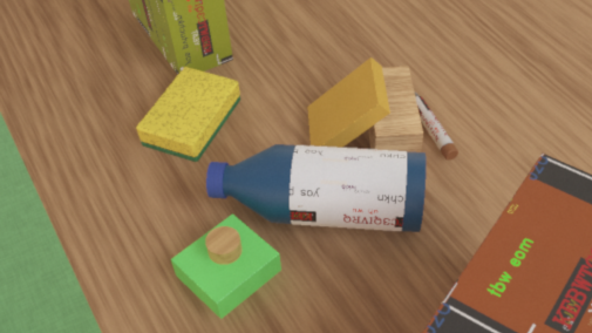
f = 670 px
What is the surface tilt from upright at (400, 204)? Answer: 31°
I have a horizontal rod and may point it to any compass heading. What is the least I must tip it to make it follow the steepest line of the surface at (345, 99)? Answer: 43°
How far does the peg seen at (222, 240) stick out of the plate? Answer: 14 millimetres
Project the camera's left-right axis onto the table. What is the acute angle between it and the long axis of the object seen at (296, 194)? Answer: 7°
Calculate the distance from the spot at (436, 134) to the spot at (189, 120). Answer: 227 millimetres
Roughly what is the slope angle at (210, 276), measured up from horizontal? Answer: 0°
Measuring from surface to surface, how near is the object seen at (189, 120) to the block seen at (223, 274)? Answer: 89 millimetres
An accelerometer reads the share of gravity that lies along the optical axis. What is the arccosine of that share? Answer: 42°
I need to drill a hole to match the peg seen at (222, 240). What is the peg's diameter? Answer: 27 millimetres
